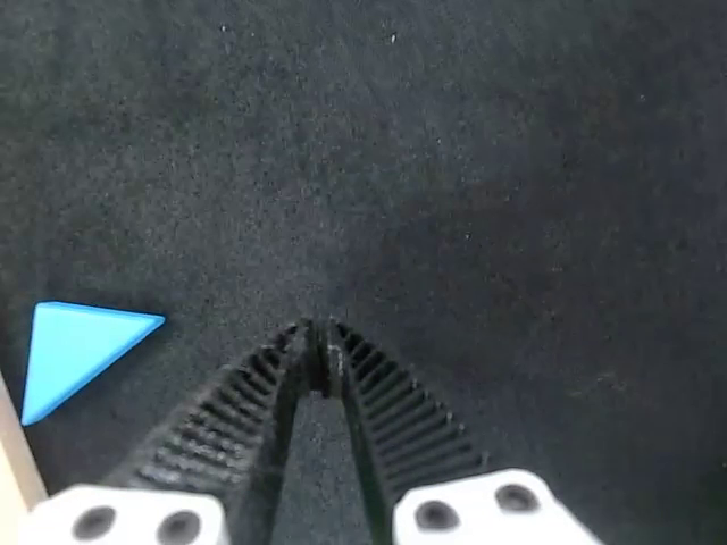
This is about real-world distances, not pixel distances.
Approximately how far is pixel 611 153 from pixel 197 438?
124 millimetres

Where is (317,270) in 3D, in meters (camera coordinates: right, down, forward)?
(-0.016, -0.001, 0.144)

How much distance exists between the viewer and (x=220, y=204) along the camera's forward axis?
0.474ft

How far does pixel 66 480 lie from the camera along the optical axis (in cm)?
14.8

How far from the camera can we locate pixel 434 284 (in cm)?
14.2

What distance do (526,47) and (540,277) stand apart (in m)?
0.063

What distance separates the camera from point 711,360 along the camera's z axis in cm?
13.9

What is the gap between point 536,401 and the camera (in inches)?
5.58

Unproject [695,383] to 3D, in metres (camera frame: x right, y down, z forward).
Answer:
(0.087, 0.030, 0.140)

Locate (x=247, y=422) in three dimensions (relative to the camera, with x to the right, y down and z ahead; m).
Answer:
(-0.023, 0.027, 0.093)

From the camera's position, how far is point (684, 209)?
5.46 inches

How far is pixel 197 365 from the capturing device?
0.146 meters

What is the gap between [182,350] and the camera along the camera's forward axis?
146mm

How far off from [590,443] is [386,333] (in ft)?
0.208

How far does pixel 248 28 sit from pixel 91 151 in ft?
0.185

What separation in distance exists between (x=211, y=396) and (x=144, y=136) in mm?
85

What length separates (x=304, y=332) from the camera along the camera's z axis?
0.123 m
